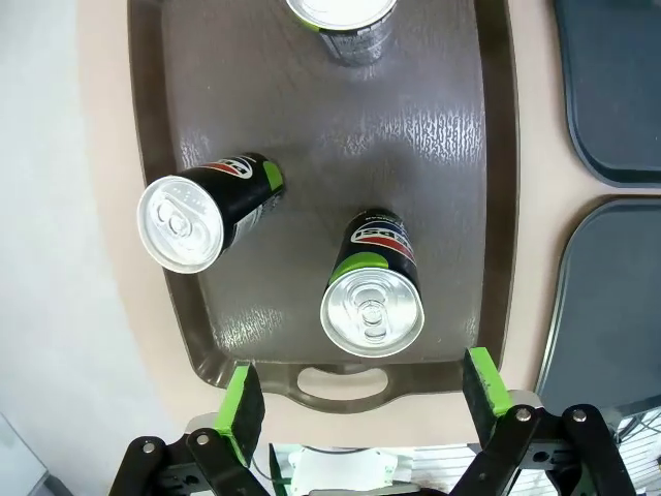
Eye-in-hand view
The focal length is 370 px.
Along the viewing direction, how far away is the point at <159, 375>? About 38.9 centimeters
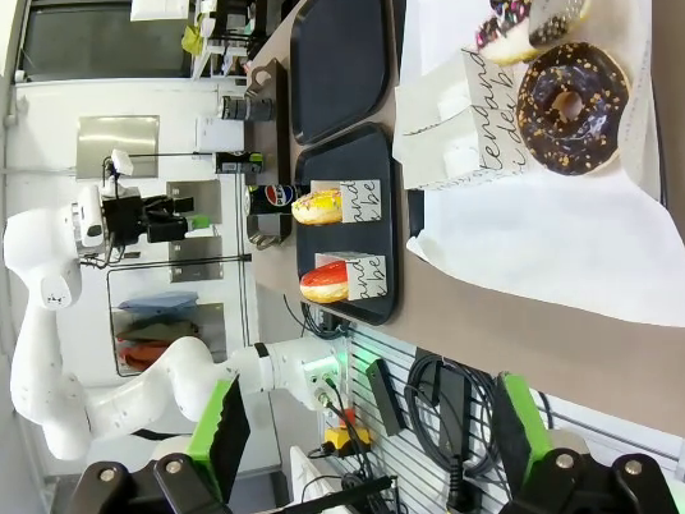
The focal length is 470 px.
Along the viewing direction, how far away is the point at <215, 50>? About 276.3 centimeters
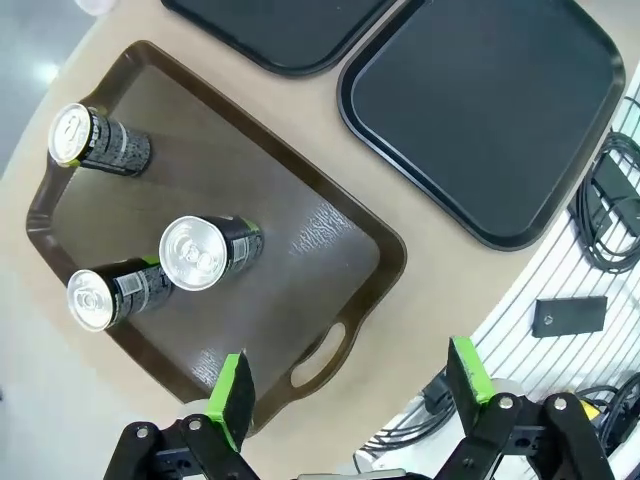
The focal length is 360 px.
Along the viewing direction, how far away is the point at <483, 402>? About 9.4 centimeters
